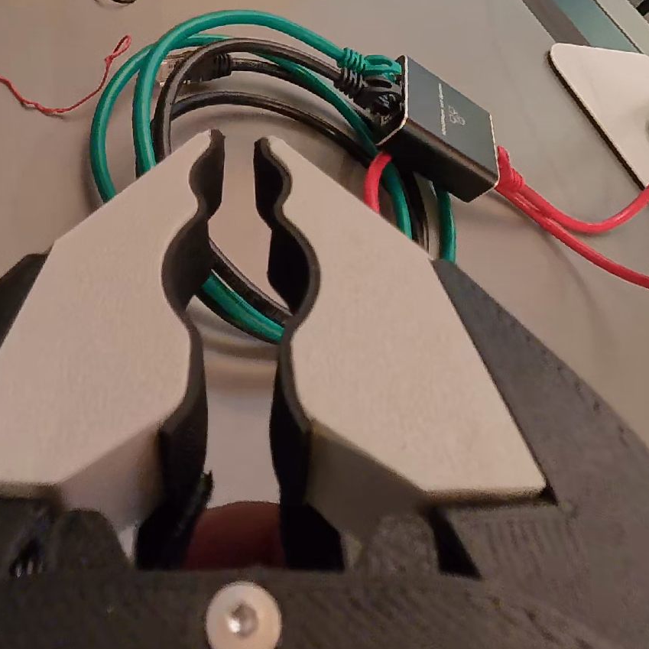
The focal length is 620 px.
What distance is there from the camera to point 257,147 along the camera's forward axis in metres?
0.128

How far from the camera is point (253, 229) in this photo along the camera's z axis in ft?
0.815

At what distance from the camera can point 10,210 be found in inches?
7.77

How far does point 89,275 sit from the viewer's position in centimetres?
8.7

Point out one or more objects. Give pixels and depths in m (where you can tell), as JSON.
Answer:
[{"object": "black cord", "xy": [222, 60]}, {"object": "red wire scrap", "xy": [52, 111]}, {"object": "green cord", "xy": [102, 114]}, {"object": "small black switch", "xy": [448, 131], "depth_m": 0.276}]

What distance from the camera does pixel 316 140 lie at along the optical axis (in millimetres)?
289

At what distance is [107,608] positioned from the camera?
0.054m

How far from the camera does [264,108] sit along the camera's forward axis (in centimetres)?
27.3

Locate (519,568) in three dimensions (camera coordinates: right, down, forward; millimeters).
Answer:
(17, 21, 66)

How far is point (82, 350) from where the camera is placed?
0.077 meters
